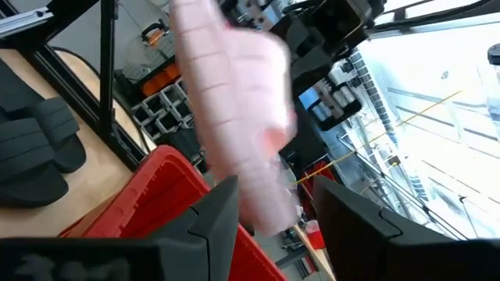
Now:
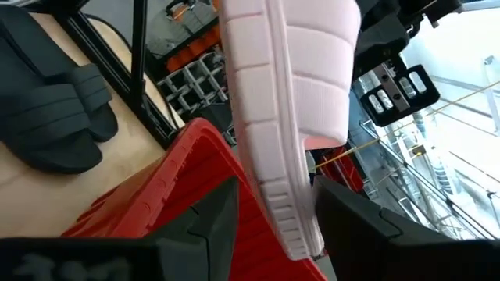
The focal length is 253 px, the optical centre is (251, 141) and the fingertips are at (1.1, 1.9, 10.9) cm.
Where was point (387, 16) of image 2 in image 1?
[315, 47]
